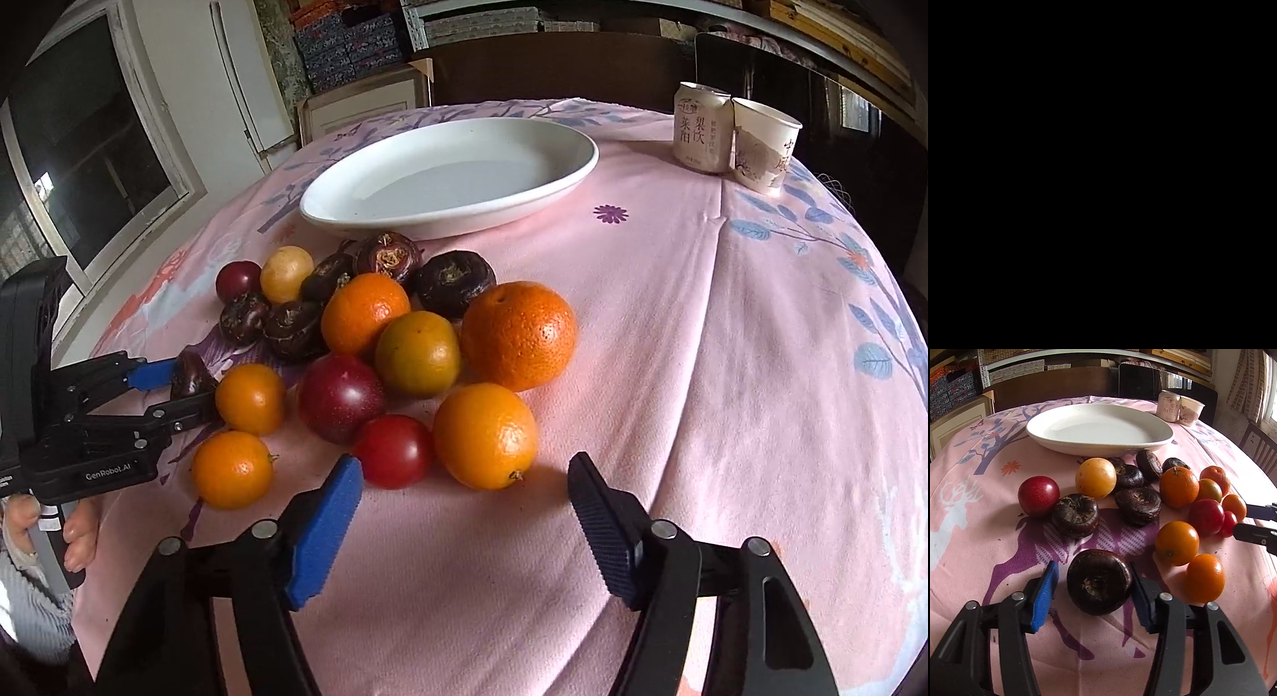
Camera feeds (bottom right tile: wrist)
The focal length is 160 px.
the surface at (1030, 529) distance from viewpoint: 6 inches
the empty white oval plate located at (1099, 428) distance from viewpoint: 11 inches
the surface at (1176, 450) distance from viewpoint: 10 inches
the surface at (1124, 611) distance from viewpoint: 4 inches
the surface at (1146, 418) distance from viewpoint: 12 inches
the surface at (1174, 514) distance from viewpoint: 7 inches
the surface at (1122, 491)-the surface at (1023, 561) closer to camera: the surface at (1023, 561)
